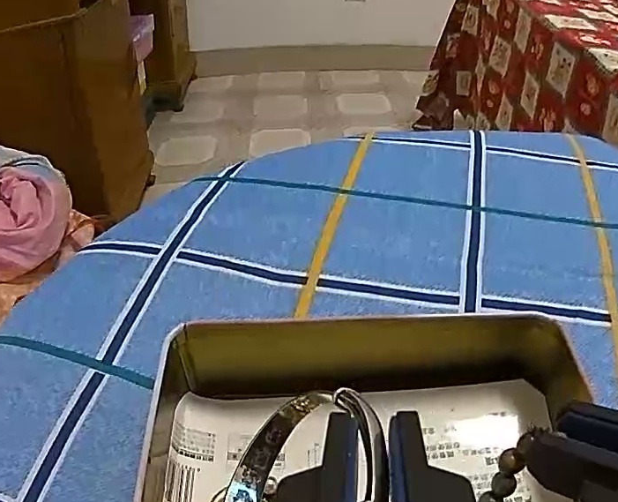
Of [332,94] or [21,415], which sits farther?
[332,94]

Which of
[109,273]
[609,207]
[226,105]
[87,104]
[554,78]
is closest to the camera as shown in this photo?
[109,273]

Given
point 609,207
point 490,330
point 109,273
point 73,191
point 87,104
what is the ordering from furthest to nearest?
point 73,191 > point 87,104 > point 609,207 > point 109,273 > point 490,330

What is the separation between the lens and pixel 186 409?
0.206m

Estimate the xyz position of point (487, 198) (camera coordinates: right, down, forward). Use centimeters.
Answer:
(10.9, -3.4, 32.1)

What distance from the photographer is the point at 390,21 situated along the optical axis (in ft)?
6.764

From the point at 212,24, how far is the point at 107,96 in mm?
1083

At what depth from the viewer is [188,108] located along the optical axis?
191.9 cm

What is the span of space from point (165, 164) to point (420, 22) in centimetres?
120.4

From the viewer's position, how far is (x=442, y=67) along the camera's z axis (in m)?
1.370

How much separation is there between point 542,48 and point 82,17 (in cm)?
85.1

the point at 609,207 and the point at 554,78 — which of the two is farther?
the point at 554,78

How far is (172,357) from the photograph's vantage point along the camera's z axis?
0.188m

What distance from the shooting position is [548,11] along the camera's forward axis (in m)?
0.847

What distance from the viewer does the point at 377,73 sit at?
2.150m

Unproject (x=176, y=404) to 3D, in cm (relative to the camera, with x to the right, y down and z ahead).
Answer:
(-5.3, 5.9, 20.2)

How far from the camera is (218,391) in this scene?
21.4cm

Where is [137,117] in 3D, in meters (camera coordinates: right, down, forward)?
(-0.445, -0.345, 1.328)

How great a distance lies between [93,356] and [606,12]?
107.7cm

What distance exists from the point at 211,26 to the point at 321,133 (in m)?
0.767

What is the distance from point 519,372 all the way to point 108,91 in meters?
1.140

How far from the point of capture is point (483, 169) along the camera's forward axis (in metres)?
0.346

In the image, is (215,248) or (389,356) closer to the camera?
(389,356)
